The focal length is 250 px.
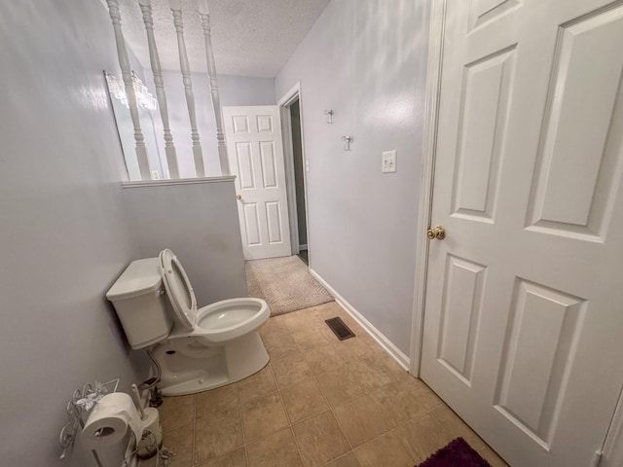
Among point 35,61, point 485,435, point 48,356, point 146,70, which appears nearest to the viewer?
point 48,356

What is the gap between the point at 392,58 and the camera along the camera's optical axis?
129 centimetres

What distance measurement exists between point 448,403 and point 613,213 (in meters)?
1.11

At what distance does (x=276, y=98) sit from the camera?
3.28 m

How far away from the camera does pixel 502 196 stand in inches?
34.9

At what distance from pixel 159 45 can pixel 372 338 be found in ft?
10.4

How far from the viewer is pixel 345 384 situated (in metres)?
1.43

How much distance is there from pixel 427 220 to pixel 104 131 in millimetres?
1730

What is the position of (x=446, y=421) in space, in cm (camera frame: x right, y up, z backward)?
(65, -90, -120)

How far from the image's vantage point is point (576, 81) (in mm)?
680

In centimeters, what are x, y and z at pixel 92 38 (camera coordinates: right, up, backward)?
(-119, 106, -136)

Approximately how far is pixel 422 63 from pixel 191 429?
205 cm

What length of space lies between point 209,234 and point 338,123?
1249 mm

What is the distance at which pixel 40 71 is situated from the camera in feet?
2.80

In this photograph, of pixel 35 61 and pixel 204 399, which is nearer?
pixel 35 61

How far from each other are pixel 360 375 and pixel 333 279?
3.24ft

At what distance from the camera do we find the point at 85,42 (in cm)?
125

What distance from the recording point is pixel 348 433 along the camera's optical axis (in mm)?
1166

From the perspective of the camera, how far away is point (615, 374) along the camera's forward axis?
2.25 ft

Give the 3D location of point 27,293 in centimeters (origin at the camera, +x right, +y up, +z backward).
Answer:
(-76, -16, -67)

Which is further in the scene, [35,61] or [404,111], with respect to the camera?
[404,111]

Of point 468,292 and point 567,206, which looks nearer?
point 567,206

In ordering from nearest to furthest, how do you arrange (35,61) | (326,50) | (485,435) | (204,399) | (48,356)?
(48,356) → (35,61) → (485,435) → (204,399) → (326,50)
